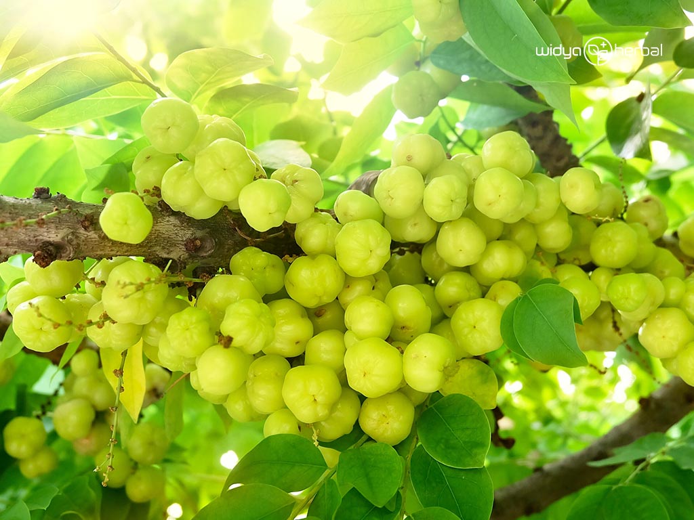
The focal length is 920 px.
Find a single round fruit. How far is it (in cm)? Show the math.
Pixel: (169, 124)
Opposite edges: (146, 107), (192, 141)
Span in the image = sqrt((192 - 146)**2 + (141 - 107)**2) = 57 px
True span ~ 1.9 cm
Distance = focal length * true span / span in the image = 920 * 1.9 / 57 = 30.7 cm
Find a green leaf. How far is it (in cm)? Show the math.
Pixel: (97, 105)
Opposite edges: (32, 124), (153, 91)
Span in the image = sqrt((153 - 32)**2 + (124 - 91)**2) = 125 px
True span ~ 4.9 cm
Distance = focal length * true span / span in the image = 920 * 4.9 / 125 = 36.1 cm
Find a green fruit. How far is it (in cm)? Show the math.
Pixel: (53, 277)
Opposite edges: (26, 277), (81, 275)
Span in the image = sqrt((81 - 26)**2 + (277 - 275)**2) = 55 px
True span ~ 1.9 cm
Distance = focal length * true span / span in the image = 920 * 1.9 / 55 = 31.8 cm
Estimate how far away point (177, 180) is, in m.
0.311
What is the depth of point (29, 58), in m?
0.332
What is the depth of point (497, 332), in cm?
32.3
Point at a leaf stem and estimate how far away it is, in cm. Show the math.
Pixel: (114, 421)
Opposite edges: (104, 486), (125, 349)
Span in the image = sqrt((125 - 104)**2 + (486 - 349)**2) = 139 px
True span ~ 4.9 cm
Distance = focal length * true span / span in the image = 920 * 4.9 / 139 = 32.4 cm
